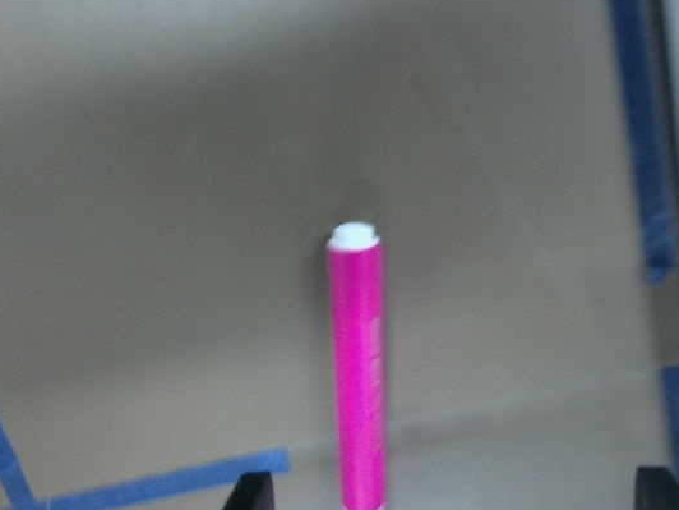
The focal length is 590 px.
Question: Please check if the fingers are aligned to the magenta pen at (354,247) within 4 centimetres.
Answer: No.

Question: Teleop check — nudging the hand 5 centimetres forward, would it still be short of the magenta pen?
Answer: No.

